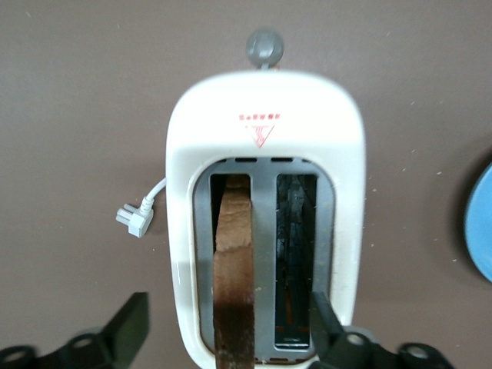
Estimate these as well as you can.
Question: Looking at the image, how far left or right of the fingertips is the blue plate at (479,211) in cm?
Answer: 27 cm to the right

Question: Along the gripper's own up/down axis, how far is the blue plate from the gripper's pointing line in cm?
Answer: 2 cm up

Question: Is the blue plate still farther away than 40 cm along the line the tool tip is pointing? Write 1 for yes and 0 for no.
Answer: 0

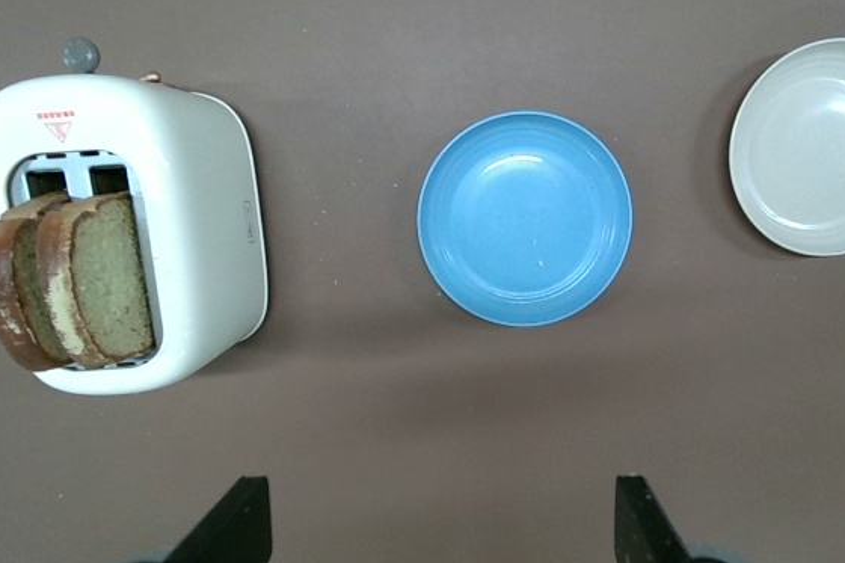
Question: Looking at the image, how far left or right of the fingertips is the white toaster in cm?
Answer: 25 cm to the left

Question: Along the gripper's own up/down axis, how far is the white toaster from the gripper's pointing line in cm?
Answer: 13 cm up

Question: Is the blue plate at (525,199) still farther away than 30 cm along the line the tool tip is pointing? Write 1 for yes and 0 for no.
Answer: 1

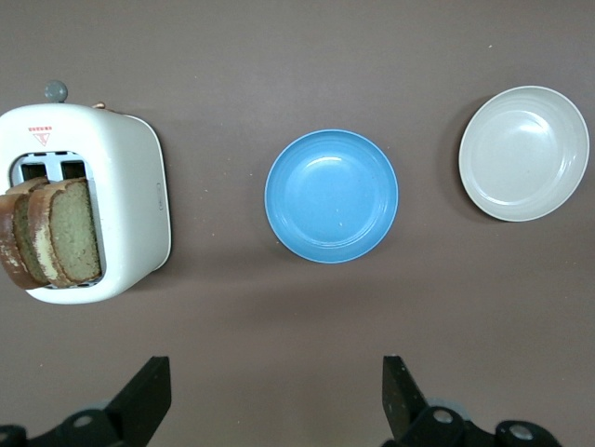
Question: Looking at the image, how far left or right of the fingertips is the slice at (60,216) in cm?
Answer: 23 cm to the left

Question: Along the gripper's own up/down axis, how far is the white toaster from the gripper's pointing line in cm?
Answer: 13 cm up

Question: Is the slice at (60,216) still farther away than 27 cm along the line the tool tip is pointing? Write 1 for yes and 0 for no.
Answer: 0

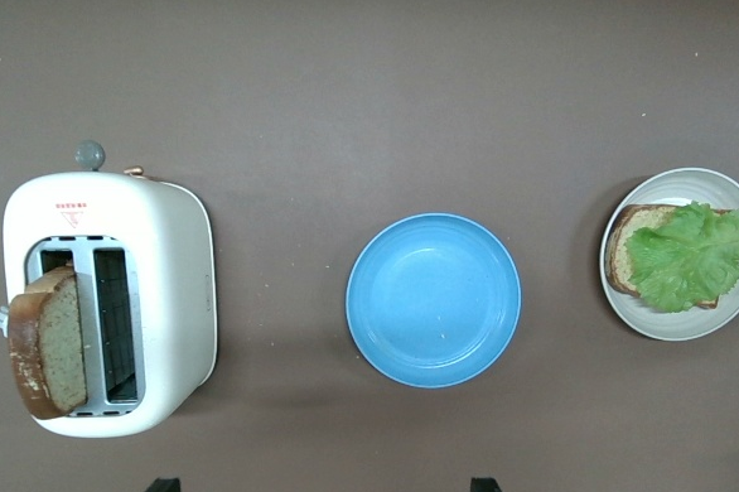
Question: Looking at the image, how far left or right of the fingertips is the toaster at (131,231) in cm?
Answer: 17 cm to the left

Question: Along the gripper's own up/down axis, how far is the slice at (44,338) from the gripper's pointing line in cm?
Answer: 2 cm up

Question: Is the blue plate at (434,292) still farther away than 27 cm along the line the tool tip is pointing? Write 1 for yes and 0 for no.
Answer: 1

